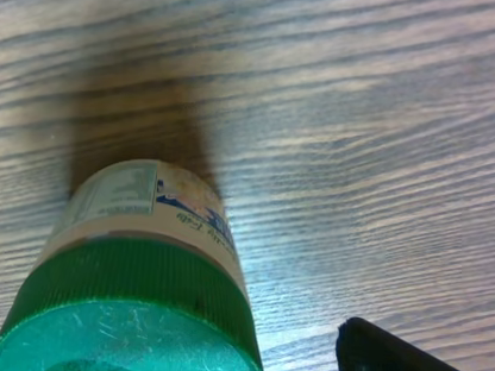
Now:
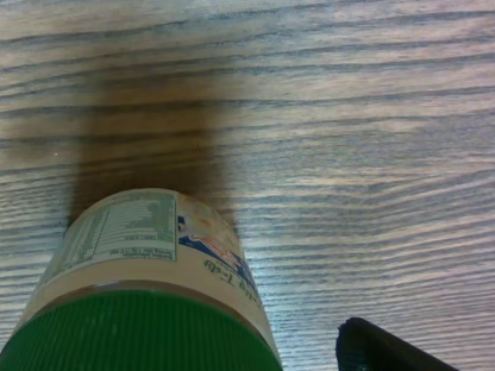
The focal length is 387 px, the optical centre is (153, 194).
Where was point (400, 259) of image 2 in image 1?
[369, 207]
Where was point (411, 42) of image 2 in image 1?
[357, 7]
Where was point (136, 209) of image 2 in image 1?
[122, 178]
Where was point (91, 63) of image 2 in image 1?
[74, 54]
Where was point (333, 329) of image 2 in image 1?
[316, 276]
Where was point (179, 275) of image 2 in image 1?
[153, 225]
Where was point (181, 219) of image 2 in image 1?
[160, 182]
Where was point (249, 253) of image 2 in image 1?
[232, 211]
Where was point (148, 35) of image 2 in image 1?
[121, 24]
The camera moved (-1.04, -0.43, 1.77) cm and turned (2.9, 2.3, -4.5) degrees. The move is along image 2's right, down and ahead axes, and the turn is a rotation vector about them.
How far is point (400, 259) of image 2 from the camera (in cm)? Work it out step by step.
Same point in image 1: (369, 207)
Lens distortion: small
Without the rotation = (369, 207) rotated by (-2.9, -2.3, 4.5) degrees = (347, 242)
Shift in x = 347 - 400 = -53 px
Pixels from centre = 347 - 153 = 194 px
Depth = (focal length × move right - pixels from centre × move ahead) / shift = (387 × (-1.04) - 194 × 1.77) / (-53) = (-402.48 - 343.38) / (-53) = -745.86 / (-53) = 14.1 cm
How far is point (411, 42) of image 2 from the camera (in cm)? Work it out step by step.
Same point in image 1: (357, 7)
Lens distortion: small
Without the rotation = (357, 7) rotated by (-2.9, -2.3, 4.5) degrees = (346, 49)
Shift in x = 346 - 411 = -65 px
Pixels from centre = 346 - 153 = 193 px
Depth = (focal length × move right - pixels from centre × move ahead) / shift = (387 × (-1.04) - 193 × 1.77) / (-65) = (-402.48 - 341.61) / (-65) = -744.09 / (-65) = 11.4 cm
